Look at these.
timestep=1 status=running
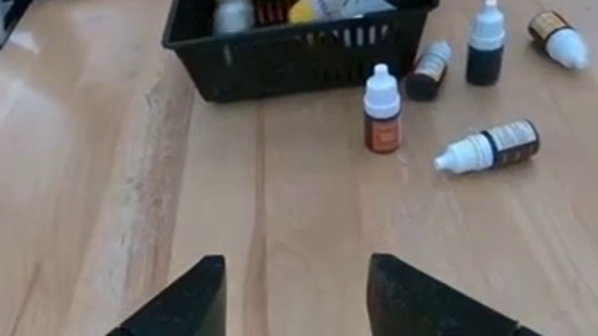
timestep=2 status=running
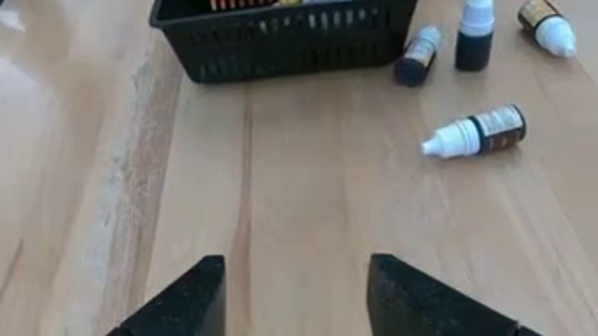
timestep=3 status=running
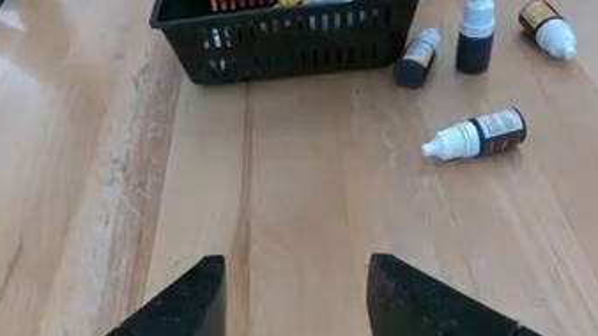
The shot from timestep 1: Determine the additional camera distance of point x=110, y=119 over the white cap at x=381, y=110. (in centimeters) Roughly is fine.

8 cm

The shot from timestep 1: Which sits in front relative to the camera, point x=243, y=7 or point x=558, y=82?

point x=558, y=82

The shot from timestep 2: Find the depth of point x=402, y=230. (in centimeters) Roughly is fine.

27 cm

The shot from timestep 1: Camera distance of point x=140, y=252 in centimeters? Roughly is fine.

29 cm

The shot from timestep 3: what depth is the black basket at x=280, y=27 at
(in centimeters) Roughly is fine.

33 cm

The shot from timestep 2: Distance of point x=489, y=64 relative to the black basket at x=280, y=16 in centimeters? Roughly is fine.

13 cm

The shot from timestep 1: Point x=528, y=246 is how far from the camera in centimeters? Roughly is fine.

26 cm

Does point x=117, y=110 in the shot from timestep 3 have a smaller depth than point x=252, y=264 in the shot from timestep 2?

no

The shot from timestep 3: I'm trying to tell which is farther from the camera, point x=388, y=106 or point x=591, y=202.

point x=388, y=106

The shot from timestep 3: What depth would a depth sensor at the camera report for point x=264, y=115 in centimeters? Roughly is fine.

34 cm

